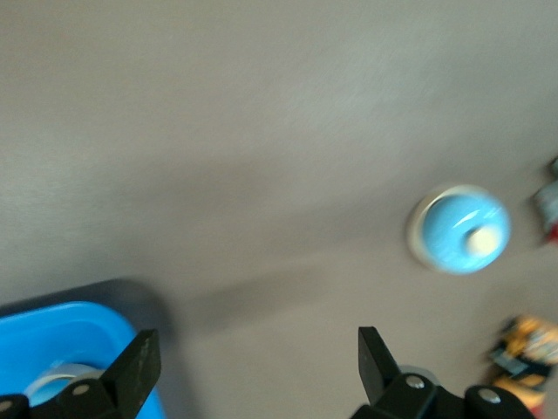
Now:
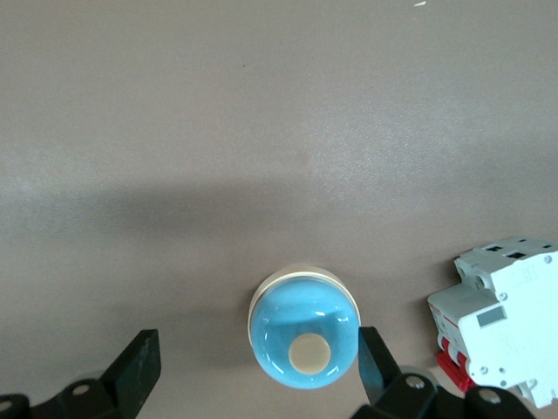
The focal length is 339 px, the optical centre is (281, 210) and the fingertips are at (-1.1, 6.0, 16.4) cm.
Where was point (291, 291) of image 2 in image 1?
[455, 204]
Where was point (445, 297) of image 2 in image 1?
[551, 191]
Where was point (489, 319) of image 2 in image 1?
out of view
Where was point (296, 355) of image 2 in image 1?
[476, 244]
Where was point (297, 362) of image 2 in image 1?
[477, 249]
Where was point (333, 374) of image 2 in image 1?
[496, 252]
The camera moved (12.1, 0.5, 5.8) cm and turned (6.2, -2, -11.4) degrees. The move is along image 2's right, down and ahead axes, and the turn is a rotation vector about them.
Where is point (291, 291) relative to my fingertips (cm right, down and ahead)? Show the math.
Match in image 1: (455, 204)
Lens distortion: small
With the camera's turn undone = (455, 204) rotated by (-6.2, 2, 11.4) degrees = (466, 278)
Disparity in x = 466 - 291 = 175 px
Pixels from centre = 466 - 281 = 185 px
Depth = (focal length * move right - pixels from centre * move ahead) / disparity = (339 * 12.1 - 185 * 5.8) / 175 = (4101.9 - 1073) / 175 = 3028.9 / 175 = 17.3 cm
Right of the camera = (x - centre x) * depth / focal length = (291 - 281) * 17.3 / 339 = 0.5 cm
Down from the camera = (y - centre y) * depth / focal length = (291 - 210) * 17.3 / 339 = 4.1 cm
Offset = (right, down, depth) - fingertips = (0.5, 4.1, 17.3) - (-1.1, 6.0, 16.4) = (1.6, -1.9, 0.9) cm
If I closed now, would that point be between the fingertips? maybe
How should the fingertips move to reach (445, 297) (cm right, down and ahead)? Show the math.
Match in image 1: (551, 191)
Lens distortion: small
With the camera's turn undone = (551, 191) rotated by (-6.2, 2, 11.4) degrees = (568, 285)
Disparity in x = 568 - 445 = 123 px
Pixels from centre = 568 - 281 = 287 px
Depth = (focal length * move right - pixels from centre * move ahead) / disparity = (339 * 12.1 - 287 * 5.8) / 123 = (4101.9 - 1664.6) / 123 = 2437.3 / 123 = 19.8 cm
Right of the camera = (x - centre x) * depth / focal length = (445 - 281) * 19.8 / 339 = 9.6 cm
Down from the camera = (y - centre y) * depth / focal length = (297 - 210) * 19.8 / 339 = 5.1 cm
Offset = (right, down, depth) - fingertips = (9.6, 5.1, 19.8) - (-1.1, 6.0, 16.4) = (10.7, -0.9, 3.4) cm
If I closed now, would that point be between the fingertips? no
